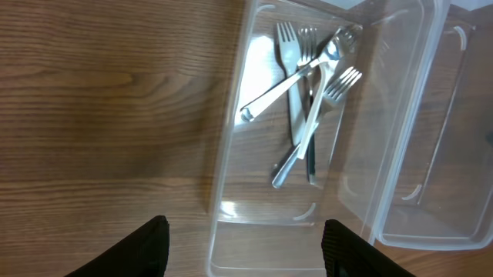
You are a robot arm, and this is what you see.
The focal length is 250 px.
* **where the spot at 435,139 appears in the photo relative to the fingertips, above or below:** above
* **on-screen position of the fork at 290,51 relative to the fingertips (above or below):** above
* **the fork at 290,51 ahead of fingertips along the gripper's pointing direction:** 26.1 cm
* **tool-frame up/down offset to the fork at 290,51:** up by 3.4 cm
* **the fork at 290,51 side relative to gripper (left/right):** right
